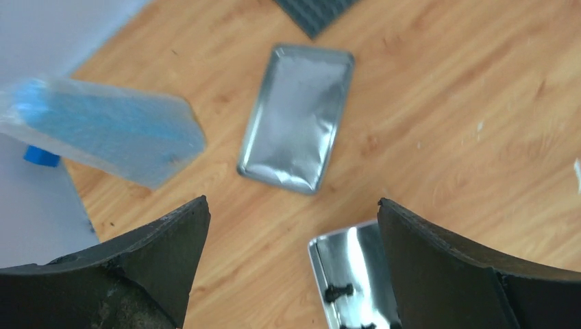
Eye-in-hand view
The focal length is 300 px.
Tool tip moves 9.4 cm along its heading. Still short of the silver tin at (297,112) afterwards? (yes/no)
Answer: Yes
